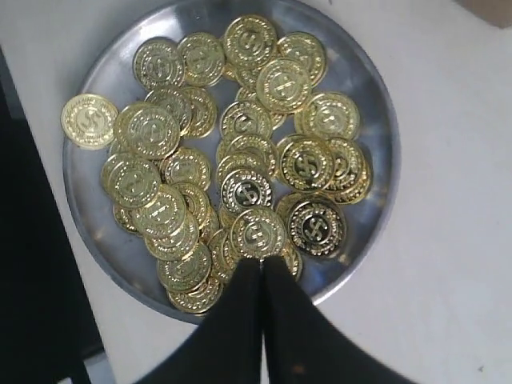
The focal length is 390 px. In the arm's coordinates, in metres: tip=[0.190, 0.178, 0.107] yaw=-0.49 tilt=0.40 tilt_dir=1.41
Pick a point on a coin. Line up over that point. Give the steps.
Coin: at (254, 232)
Going straight down, the gripper lands at: (276, 235)
Offset right in the image ≈ -0.013 m
Offset up in the image ≈ 0.001 m
Image right, in the arm's axes = (cos(yaw), sin(yaw)) = (cos(-0.49), sin(-0.49)) = (0.882, -0.471)
Image up, in the arm's axes = (-sin(yaw), cos(yaw)) = (0.471, 0.882)
Move = offset right · image right + offset up · image up = -0.013 · (0.882, -0.471) + 0.001 · (0.471, 0.882) = (-0.011, 0.007) m
Goal = tip + move = (0.190, 0.178) + (-0.011, 0.007) = (0.179, 0.185) m
Distance to move = √((-0.011)² + 0.007²) = 0.013 m
Lined up before moving (within 0.02 m)? 0.013 < 0.02, so yes
